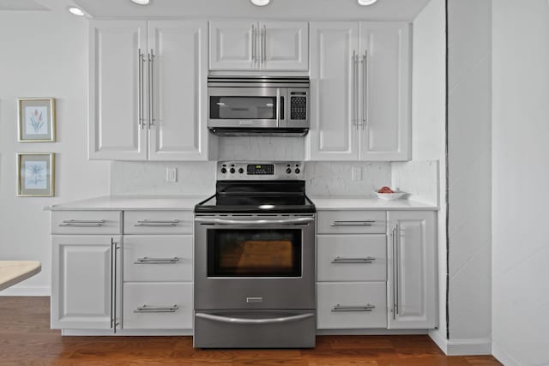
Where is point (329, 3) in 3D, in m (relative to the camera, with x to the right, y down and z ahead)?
(0.36, -1.18, 2.44)

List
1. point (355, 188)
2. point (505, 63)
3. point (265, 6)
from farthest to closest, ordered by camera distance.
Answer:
point (355, 188) > point (265, 6) > point (505, 63)

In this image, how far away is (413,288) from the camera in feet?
7.84

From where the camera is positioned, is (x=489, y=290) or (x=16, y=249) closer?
(x=489, y=290)

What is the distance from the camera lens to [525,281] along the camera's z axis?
6.39ft

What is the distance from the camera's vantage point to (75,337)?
246 cm

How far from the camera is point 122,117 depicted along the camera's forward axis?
270cm

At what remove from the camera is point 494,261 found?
7.29ft

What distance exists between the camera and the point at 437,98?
92.0 inches

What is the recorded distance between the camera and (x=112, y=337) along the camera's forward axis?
246 centimetres

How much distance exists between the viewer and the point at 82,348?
7.63 feet

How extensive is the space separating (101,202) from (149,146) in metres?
0.52

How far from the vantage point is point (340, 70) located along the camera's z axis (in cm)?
271

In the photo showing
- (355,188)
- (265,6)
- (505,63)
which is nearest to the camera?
(505,63)

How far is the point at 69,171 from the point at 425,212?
2.84 metres

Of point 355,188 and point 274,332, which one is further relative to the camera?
point 355,188

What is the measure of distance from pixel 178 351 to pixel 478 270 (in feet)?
6.23

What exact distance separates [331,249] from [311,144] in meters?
0.80

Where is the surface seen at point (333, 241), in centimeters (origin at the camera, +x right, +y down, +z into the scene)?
(38, 38, 239)

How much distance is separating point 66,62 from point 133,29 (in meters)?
0.89

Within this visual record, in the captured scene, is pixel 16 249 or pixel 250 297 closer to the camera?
pixel 250 297

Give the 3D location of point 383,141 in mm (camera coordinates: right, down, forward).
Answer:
(809, -311, 2748)

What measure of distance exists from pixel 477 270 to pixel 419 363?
0.65m
